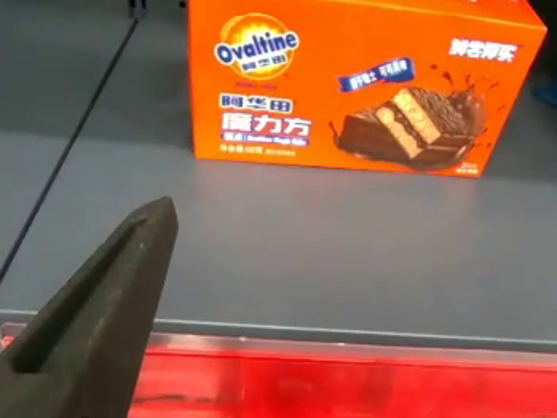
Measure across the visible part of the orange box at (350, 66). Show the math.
Physical size ≈ 17.7 cm
Endpoints: (190, 55), (524, 78)
Size in pixels = √((524 - 190)² + (78 - 55)²) = 335 px
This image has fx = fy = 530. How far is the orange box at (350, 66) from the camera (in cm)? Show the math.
Depth = focal length × physical size / size in pixels = 530 × 17.7 / 335 = 28.0 cm
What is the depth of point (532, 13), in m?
0.276
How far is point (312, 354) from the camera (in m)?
0.230
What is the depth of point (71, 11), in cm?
39.8
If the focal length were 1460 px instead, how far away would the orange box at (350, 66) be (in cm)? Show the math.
Depth = focal length × physical size / size in pixels = 1460 × 17.7 / 335 = 77.1 cm
